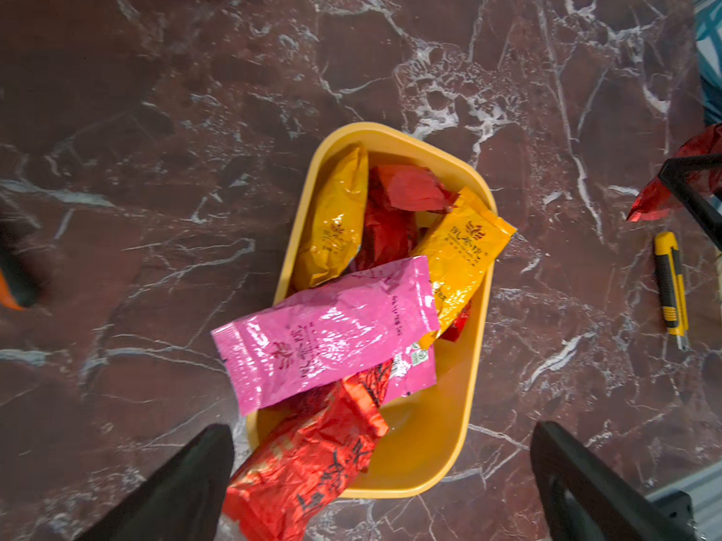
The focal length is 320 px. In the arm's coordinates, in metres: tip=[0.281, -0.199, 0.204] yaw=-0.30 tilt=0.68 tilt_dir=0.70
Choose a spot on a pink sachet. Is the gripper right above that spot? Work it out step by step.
Pink sachet: at (339, 327)
Where the gripper would land: (313, 364)
Error right in the image ≈ 0.015 m
Error up in the image ≈ 0.020 m
Image right, in the arm's axes = (cos(yaw), sin(yaw)) = (cos(-0.30), sin(-0.30)) = (0.955, -0.296)
Image up, in the arm's axes = (-sin(yaw), cos(yaw)) = (0.296, 0.955)
Move = error right × image right + error up × image up = 0.015 × (0.955, -0.296) + 0.020 × (0.296, 0.955) = (0.020, 0.015) m
Target = tip + move = (0.281, -0.199) + (0.020, 0.015) = (0.301, -0.184) m
Length of the move = √(0.020² + 0.015²) = 0.025 m
Lined up (within 0.02 m)? 0.025 ≥ 0.02, so no
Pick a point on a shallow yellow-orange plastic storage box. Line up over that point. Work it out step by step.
Shallow yellow-orange plastic storage box: at (418, 451)
Where the gripper would land: (313, 364)
Error right in the image ≈ 0.098 m
Error up in the image ≈ -0.084 m
Image right, in the arm's axes = (cos(yaw), sin(yaw)) = (cos(-0.30), sin(-0.30)) = (0.955, -0.296)
Image up, in the arm's axes = (-sin(yaw), cos(yaw)) = (0.296, 0.955)
Move = error right × image right + error up × image up = 0.098 × (0.955, -0.296) + (-0.084) × (0.296, 0.955) = (0.069, -0.109) m
Target = tip + move = (0.281, -0.199) + (0.069, -0.109) = (0.350, -0.308) m
Length of the move = √(0.069² + (-0.109)²) = 0.129 m
Lined up before the move (within 0.02 m)? 0.129 ≥ 0.02, so no
